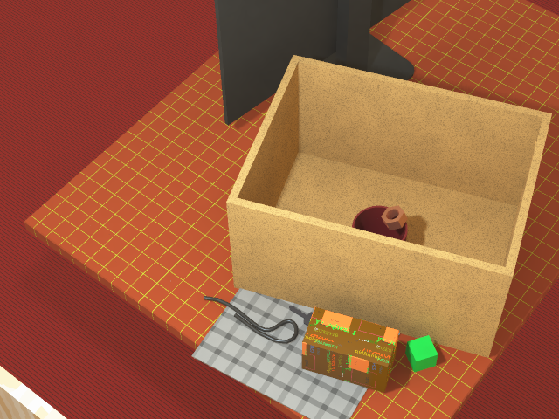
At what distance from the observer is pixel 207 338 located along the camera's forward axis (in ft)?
5.187

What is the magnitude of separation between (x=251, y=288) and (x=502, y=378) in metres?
1.166

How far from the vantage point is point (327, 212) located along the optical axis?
5.635 feet

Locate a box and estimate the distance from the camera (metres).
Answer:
(349,349), 1.476 metres

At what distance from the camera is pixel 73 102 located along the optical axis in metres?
3.154

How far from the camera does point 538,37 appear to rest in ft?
6.412

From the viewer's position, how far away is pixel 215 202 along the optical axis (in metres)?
1.738

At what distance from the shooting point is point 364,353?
1472 mm

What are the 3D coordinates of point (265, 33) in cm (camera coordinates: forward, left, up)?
(163.8, 2.1, 27.4)

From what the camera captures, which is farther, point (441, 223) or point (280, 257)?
point (441, 223)

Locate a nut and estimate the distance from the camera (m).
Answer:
(392, 214), 1.614 m

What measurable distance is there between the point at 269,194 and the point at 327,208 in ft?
0.378

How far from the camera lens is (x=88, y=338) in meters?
2.670

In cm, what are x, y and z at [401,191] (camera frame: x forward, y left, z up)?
(174.1, -20.1, 3.0)

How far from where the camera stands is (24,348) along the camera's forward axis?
2655 mm

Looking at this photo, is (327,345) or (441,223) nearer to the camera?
(327,345)

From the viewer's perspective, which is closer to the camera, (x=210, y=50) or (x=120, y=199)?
(x=120, y=199)

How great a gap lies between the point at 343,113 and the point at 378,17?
26.0 centimetres

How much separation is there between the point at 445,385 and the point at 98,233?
60.1 centimetres
